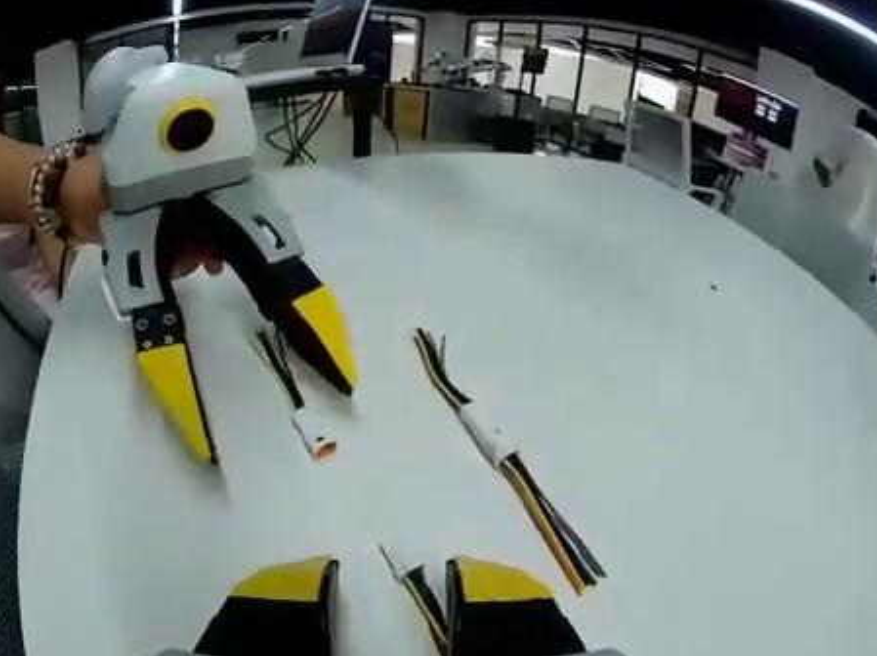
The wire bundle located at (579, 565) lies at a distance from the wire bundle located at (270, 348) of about 19 centimetres.
